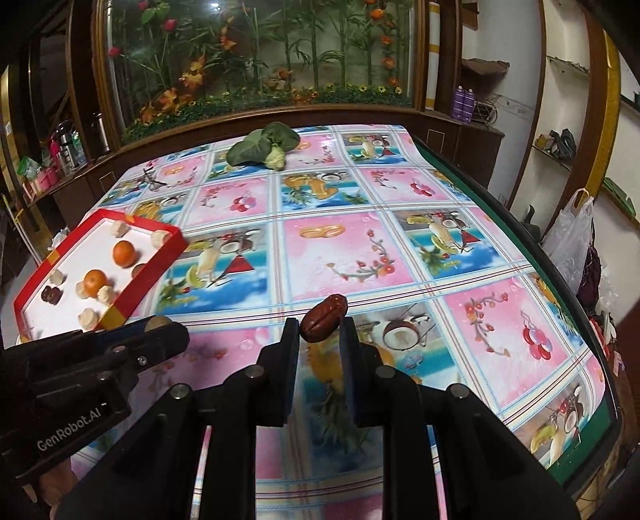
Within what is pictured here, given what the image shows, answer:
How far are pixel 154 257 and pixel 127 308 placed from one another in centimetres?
6.1

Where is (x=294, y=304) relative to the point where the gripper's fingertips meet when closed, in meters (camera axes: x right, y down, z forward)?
(-0.021, -0.002, 0.079)

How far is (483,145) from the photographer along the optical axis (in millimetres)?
1078

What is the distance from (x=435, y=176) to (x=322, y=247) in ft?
0.948

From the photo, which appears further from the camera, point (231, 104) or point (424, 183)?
point (231, 104)

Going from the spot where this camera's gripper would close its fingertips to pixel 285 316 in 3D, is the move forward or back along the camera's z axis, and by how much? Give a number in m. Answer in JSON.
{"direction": "forward", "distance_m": 0.070}

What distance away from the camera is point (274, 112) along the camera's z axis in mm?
1003

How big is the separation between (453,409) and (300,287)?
17.5 centimetres

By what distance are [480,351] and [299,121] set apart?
1.209 meters

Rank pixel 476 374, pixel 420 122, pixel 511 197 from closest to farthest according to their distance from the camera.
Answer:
pixel 476 374, pixel 511 197, pixel 420 122

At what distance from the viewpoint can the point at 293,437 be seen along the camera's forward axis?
0.422 ft

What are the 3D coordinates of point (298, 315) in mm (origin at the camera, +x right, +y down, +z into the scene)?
(-15, 42, 200)

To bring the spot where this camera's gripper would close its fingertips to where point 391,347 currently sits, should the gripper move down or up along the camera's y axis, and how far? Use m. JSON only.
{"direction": "down", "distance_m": 0.028}

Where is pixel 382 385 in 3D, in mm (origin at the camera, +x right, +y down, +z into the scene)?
(21, 39, 71)

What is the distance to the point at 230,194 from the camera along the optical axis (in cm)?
35.2

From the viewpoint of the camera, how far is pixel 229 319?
0.197 meters

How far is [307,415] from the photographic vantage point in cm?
14.0

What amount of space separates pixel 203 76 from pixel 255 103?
1.041ft

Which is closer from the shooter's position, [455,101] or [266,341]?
[266,341]

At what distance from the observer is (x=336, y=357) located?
17.2 cm

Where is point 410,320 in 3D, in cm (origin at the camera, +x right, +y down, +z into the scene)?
(7.8, 4.7, 19.2)

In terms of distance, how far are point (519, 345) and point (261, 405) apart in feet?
0.733

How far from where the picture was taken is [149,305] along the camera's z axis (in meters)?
0.204

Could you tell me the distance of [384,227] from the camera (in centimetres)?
28.2

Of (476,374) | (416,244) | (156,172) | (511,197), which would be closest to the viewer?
(476,374)

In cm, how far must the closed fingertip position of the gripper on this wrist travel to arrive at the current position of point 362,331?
7.0

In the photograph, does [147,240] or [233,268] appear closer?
[233,268]
